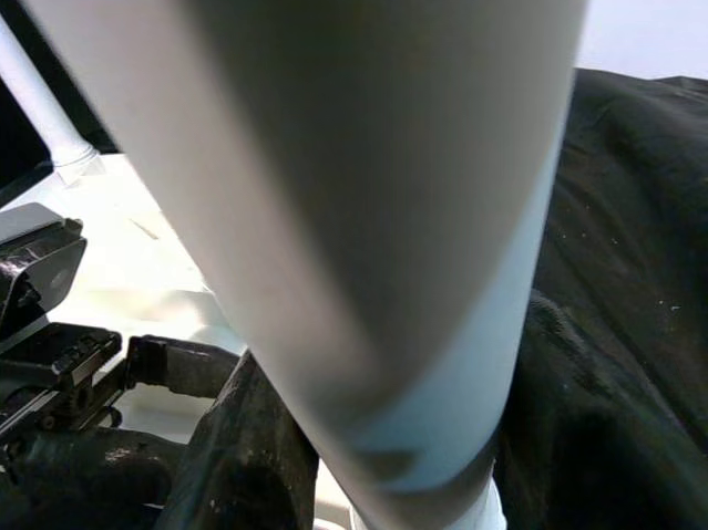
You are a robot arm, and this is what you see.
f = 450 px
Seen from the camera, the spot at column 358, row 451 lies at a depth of 2.4 inches.
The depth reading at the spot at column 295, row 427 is 2.5 inches.
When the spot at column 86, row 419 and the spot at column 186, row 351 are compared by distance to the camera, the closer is the spot at column 86, row 419.
